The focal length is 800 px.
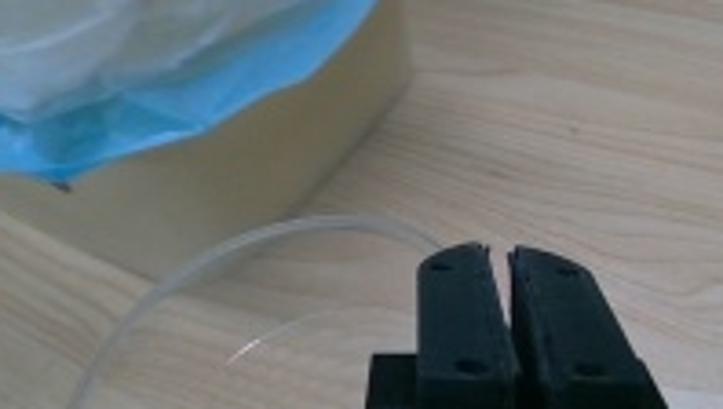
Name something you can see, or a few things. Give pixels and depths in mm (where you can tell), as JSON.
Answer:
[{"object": "blue-edged bag", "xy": [23, 1], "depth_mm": 168}, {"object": "clear plastic cup", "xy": [206, 385]}]

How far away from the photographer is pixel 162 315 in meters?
0.26

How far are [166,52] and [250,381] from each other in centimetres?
10.0

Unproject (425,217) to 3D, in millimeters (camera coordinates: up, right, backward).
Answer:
(-5, 22, -270)

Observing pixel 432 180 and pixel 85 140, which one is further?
pixel 432 180

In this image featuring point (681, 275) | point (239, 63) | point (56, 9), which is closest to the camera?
point (56, 9)

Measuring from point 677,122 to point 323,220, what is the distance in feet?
0.43

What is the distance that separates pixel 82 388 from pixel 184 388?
0.102 feet

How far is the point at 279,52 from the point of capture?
0.21 meters

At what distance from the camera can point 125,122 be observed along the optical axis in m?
0.19

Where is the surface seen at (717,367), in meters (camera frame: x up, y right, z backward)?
(-0.045, 0.099, -0.210)

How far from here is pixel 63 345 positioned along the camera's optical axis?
26.2 cm

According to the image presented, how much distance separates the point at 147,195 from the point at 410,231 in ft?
0.27

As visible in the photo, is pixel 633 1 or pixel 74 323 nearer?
pixel 74 323

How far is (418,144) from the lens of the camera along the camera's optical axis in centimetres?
29.6

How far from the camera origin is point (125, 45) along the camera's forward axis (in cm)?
18.2

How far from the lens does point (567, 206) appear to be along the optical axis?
0.856 feet

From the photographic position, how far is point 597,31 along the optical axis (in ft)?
1.05
